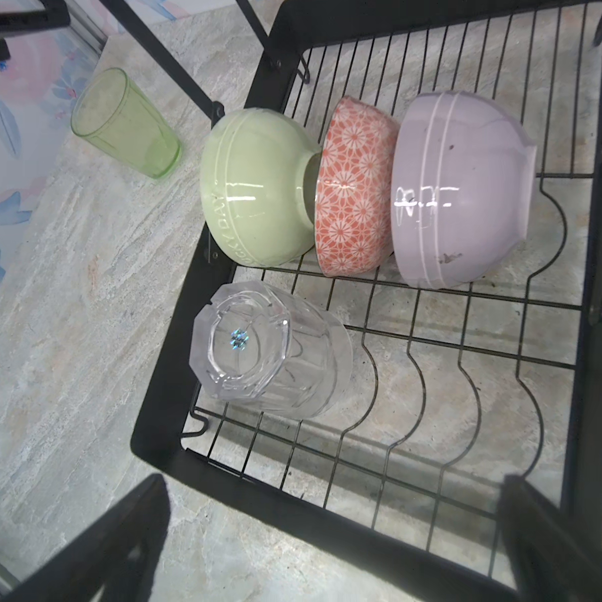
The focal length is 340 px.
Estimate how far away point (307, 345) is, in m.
0.206
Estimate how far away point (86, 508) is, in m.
0.337
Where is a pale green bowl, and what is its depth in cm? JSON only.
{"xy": [261, 155], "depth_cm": 22.2}
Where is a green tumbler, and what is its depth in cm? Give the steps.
Pixel: (117, 120)
Edge pixels: (112, 156), (146, 98)
Size in the image = √((146 − 112)² + (156 − 98)²) = 67 px
Real size ≈ 7.0 cm
Depth = focal length × real size / size in the image = 340 × 7.0 / 67 = 35.5 cm
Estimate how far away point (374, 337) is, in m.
0.277
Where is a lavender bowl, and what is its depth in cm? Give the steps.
Pixel: (465, 155)
Edge pixels: (392, 186), (531, 195)
Size in the image = √((531 − 392)² + (195 − 186)²) = 139 px
Real size ≈ 7.2 cm
Depth = focal length × real size / size in the image = 340 × 7.2 / 139 = 17.6 cm
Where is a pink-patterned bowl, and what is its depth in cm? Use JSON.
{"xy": [354, 241], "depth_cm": 20.8}
